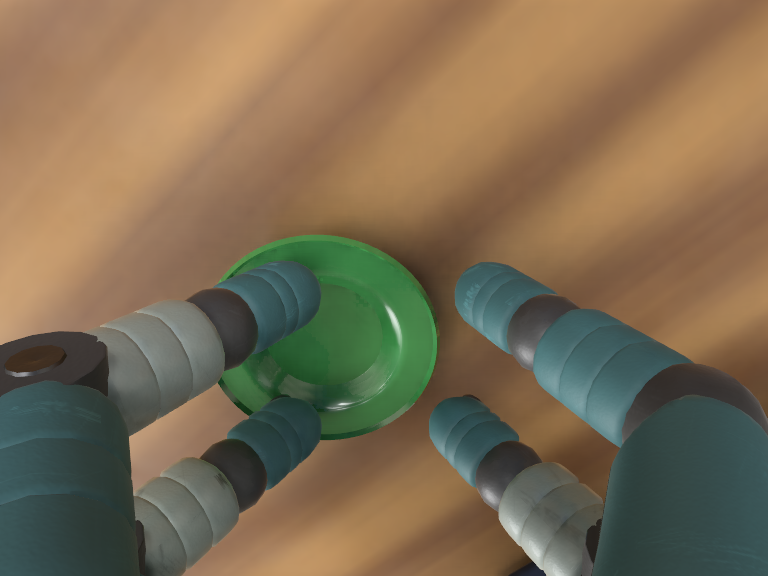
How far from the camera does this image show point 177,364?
0.082 m

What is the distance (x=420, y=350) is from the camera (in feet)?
0.433

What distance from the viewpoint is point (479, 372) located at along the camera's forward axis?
0.483 ft

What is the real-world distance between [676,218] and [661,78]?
1.35 inches

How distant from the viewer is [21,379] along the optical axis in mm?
68

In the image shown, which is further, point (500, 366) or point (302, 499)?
point (302, 499)

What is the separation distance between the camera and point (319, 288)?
0.371ft

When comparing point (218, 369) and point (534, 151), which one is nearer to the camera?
point (218, 369)

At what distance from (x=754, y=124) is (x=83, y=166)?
0.157 m

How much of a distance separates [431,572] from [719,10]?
18.4cm

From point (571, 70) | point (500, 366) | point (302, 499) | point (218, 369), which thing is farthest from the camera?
point (302, 499)

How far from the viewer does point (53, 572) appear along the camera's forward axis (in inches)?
1.72

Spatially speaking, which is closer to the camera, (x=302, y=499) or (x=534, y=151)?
(x=534, y=151)

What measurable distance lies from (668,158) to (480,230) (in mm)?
47

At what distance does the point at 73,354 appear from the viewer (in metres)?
0.073

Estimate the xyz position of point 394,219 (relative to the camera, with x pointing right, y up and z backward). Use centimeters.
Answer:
(0.3, 1.7, -12.8)

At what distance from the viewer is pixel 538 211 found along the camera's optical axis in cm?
12.7

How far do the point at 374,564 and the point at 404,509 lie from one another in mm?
28

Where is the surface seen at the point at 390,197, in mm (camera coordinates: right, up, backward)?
(2, 22, -125)

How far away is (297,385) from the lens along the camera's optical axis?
141mm

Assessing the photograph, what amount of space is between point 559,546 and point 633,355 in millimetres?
41

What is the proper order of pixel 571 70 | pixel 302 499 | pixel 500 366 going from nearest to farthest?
pixel 571 70 < pixel 500 366 < pixel 302 499

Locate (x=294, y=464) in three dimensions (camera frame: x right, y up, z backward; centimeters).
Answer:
(-2.1, -4.1, -12.1)
